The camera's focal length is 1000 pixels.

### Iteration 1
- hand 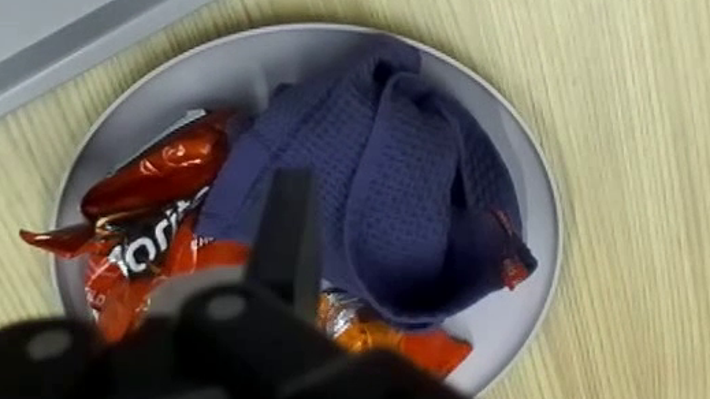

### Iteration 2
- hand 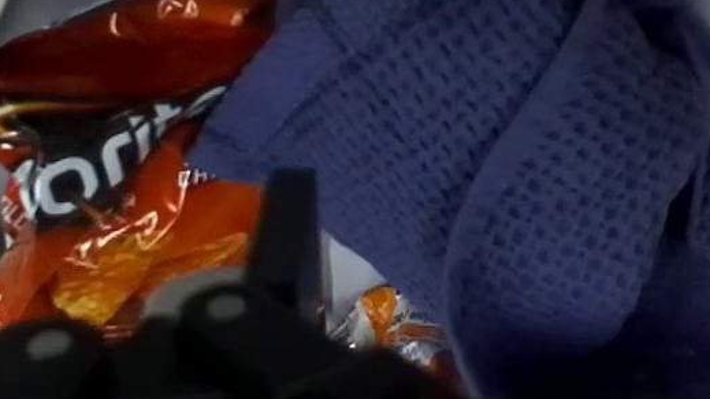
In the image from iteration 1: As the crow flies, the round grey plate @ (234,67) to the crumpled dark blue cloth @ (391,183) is 102 millimetres.
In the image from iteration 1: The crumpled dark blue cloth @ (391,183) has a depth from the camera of 442 millimetres.
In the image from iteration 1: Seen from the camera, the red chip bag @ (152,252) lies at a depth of 454 millimetres.
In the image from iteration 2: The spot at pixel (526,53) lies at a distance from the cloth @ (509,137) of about 18 millimetres.
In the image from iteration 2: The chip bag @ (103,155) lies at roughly 238 millimetres from the camera.
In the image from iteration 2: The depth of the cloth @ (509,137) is 215 millimetres.
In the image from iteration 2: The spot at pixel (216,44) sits 253 millimetres from the camera.
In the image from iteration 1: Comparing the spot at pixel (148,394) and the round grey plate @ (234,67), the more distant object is the round grey plate @ (234,67).
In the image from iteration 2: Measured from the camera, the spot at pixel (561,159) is 216 millimetres away.
